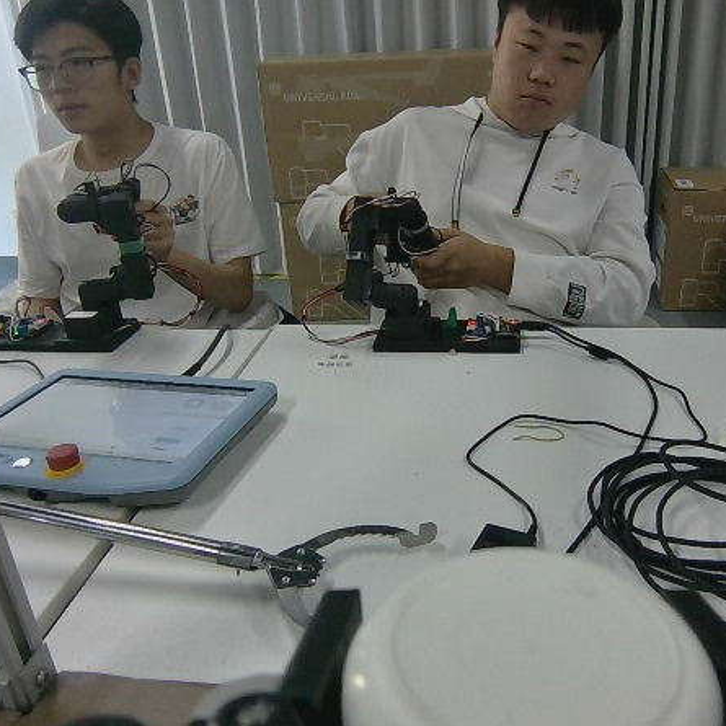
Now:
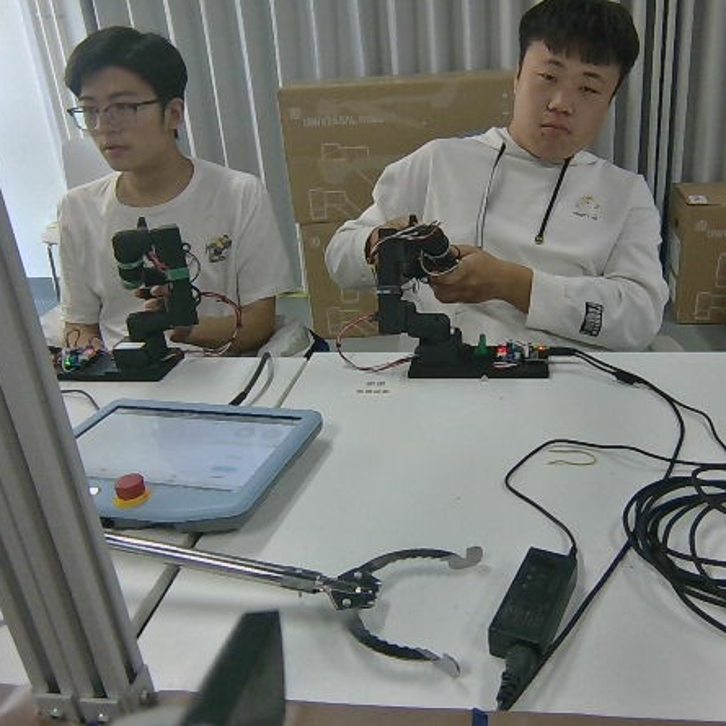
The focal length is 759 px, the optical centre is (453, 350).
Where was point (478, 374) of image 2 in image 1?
[447, 348]
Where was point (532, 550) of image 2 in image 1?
[489, 527]
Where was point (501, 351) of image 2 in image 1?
[471, 325]
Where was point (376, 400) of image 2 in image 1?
[337, 373]
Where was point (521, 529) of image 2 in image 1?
[480, 505]
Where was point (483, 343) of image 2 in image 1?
[453, 316]
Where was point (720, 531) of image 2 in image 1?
[690, 508]
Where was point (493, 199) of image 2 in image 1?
[470, 171]
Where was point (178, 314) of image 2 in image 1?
[131, 283]
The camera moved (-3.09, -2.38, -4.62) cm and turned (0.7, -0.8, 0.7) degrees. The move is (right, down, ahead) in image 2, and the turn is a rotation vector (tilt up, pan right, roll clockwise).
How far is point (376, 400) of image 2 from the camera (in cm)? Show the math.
Same point in image 1: (337, 373)
Lens distortion: small
Corrected for the turn = (337, 373) rotated by (-0.7, 0.8, -0.7) degrees = (348, 384)
Shift in x = 348 - 376 = -28 px
Pixels from centre = 348 - 453 = -105 px
Depth = (focal length * move right - pixels from centre * move ahead) / shift = (759 * (-3.09) - (-105) * (-4.62)) / (-28) = (-2345.31 - 485.1) / (-28) = -2830.41 / (-28) = 101.1 cm
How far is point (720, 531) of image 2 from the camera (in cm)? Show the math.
Same point in image 1: (690, 508)
Lens distortion: small
Corrected for the turn = (690, 508) rotated by (-0.7, 0.8, -0.7) degrees = (704, 515)
Shift in x = 704 - 720 = -16 px
Pixels from centre = 704 - 453 = 251 px
Depth = (focal length * move right - pixels from centre * move ahead) / shift = (759 * (-3.09) - 251 * (-4.62)) / (-16) = (-2345.31 - (-1159.62)) / (-16) = -1185.69 / (-16) = 74.1 cm
